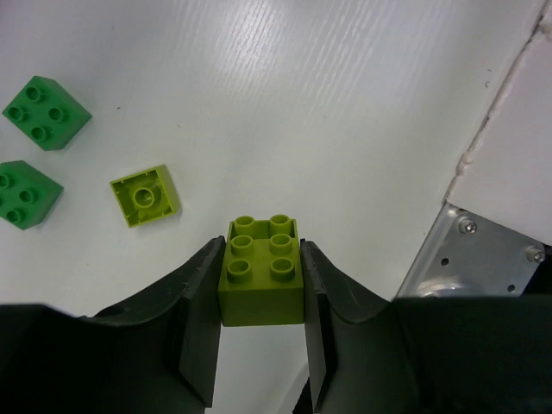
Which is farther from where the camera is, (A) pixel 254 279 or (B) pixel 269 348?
(B) pixel 269 348

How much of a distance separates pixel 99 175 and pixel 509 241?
0.29 meters

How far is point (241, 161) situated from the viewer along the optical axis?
0.760 ft

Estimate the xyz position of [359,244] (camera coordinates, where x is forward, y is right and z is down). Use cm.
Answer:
(25.0, 5.9, 2.8)

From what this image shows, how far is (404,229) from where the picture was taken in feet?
0.82

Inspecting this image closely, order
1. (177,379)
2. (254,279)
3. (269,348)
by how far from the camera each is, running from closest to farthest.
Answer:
1. (177,379)
2. (254,279)
3. (269,348)

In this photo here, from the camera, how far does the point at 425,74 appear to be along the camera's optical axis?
0.23 m

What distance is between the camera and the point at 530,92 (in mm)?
227

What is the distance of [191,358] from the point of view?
8.5cm

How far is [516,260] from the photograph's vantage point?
0.777ft

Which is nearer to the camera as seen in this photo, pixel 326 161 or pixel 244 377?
pixel 326 161

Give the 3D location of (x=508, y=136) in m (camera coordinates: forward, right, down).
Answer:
(0.233, 0.160, -0.049)

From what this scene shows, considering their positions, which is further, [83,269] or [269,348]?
[269,348]

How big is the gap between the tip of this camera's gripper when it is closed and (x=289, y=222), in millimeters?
18

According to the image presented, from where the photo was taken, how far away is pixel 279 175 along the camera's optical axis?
0.772ft

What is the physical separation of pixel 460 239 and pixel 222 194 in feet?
0.56

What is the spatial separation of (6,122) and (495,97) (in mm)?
327

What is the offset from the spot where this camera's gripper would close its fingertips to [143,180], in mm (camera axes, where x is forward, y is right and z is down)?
(66, -80, -36)

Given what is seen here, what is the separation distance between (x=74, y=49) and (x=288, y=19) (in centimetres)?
13.6

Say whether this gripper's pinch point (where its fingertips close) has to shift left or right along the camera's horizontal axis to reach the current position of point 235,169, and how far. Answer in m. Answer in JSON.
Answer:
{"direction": "left", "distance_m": 0.023}

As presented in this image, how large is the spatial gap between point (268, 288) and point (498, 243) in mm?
192

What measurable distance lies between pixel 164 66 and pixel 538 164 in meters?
0.27

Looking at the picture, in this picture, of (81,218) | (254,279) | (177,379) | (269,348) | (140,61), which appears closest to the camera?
(177,379)

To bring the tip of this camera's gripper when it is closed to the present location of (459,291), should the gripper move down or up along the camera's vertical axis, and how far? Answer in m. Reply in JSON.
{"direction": "down", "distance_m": 0.042}

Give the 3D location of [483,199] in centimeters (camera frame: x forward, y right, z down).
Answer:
(24.1, 14.7, -0.6)

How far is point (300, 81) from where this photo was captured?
0.22 meters

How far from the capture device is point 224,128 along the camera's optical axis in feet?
0.74
